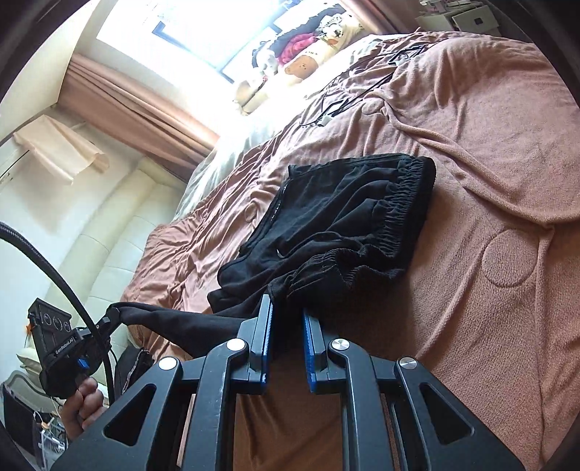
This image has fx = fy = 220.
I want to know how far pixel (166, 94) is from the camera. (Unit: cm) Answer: 132.5 cm
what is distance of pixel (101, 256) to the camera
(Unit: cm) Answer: 100.7 cm
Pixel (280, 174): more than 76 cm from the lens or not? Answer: No
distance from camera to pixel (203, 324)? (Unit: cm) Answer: 18.0 cm
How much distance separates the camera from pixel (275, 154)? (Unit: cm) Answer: 73.2 cm
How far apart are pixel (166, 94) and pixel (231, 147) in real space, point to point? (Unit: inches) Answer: 36.9 in
